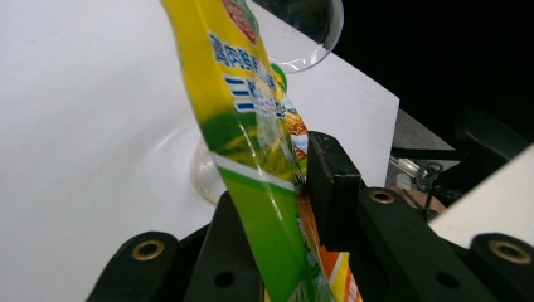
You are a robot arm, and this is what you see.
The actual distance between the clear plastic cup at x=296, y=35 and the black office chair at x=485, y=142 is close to 31.0 cm.
